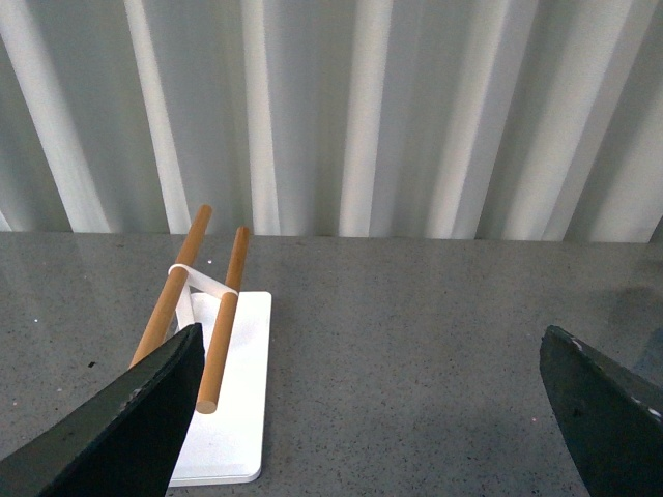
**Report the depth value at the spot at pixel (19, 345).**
It's 0.463 metres away.

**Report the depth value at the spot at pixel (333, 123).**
It's 0.620 metres away.

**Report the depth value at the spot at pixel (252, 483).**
It's 0.343 metres away.

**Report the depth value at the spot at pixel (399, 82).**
It's 0.569 metres away.

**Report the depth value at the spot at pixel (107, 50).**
It's 0.558 metres away.

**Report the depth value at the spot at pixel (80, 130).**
It's 0.587 metres away.

